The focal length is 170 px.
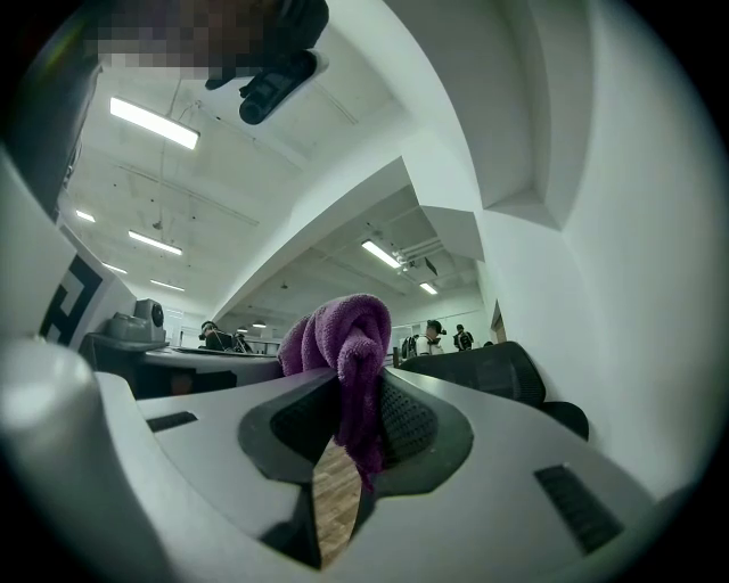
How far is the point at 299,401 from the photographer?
0.065 metres

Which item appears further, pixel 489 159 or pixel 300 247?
pixel 300 247

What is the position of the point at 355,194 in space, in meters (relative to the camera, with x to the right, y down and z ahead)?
(-0.036, -0.654, 1.156)

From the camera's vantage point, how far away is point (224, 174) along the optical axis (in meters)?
1.745

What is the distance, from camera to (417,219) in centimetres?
282.3

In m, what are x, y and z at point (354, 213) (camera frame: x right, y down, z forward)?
(-0.050, -0.576, 1.324)

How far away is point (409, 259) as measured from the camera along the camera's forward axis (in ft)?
10.967

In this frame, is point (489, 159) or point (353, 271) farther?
point (353, 271)

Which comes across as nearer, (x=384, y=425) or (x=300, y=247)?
(x=384, y=425)

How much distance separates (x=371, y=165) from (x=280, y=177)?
1628mm

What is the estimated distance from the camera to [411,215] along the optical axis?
2751mm

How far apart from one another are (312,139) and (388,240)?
87.81 inches

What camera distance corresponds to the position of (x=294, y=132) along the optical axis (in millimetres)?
1578

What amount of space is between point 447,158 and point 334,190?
36.93 inches

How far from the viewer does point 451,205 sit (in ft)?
1.675

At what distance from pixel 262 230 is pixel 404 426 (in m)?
3.021

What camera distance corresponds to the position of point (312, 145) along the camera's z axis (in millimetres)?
1770

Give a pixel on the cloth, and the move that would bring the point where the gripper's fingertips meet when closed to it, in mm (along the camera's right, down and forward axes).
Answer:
[341, 335], offset (-5, -23, -8)

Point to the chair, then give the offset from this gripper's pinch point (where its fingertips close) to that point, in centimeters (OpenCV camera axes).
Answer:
(490, 369), offset (29.3, 13.4, 20.1)
